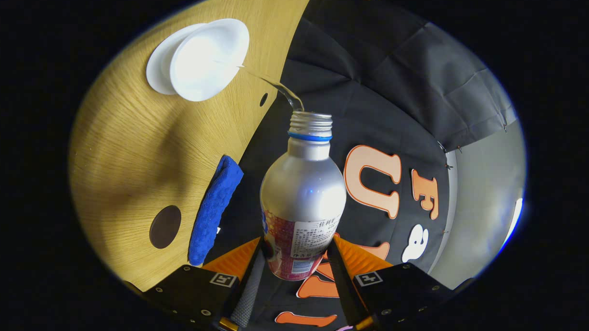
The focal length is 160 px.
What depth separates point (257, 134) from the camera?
0.519 metres

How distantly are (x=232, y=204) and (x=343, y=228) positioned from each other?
36.7 centimetres

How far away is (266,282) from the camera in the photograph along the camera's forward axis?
13.95 inches

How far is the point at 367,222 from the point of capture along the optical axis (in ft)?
1.517

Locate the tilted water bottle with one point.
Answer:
(303, 185)

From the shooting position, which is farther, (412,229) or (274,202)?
(412,229)

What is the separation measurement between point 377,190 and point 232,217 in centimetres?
52.4

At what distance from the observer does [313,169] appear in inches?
3.26

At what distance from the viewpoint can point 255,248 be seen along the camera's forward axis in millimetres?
106

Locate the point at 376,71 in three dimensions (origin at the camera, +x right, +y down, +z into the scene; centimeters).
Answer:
(34.4, -45.5, 46.2)

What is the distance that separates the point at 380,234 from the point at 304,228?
1.806 feet

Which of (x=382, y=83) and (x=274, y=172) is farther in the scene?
(x=382, y=83)

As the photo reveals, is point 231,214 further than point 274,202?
Yes

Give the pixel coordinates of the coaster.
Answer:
(165, 226)

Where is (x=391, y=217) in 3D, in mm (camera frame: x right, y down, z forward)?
(383, 232, 490)

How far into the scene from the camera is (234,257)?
0.088 metres

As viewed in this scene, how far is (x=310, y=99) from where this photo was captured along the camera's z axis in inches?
21.03

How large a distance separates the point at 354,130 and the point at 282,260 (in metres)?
0.586

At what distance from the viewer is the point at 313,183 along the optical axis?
0.080m
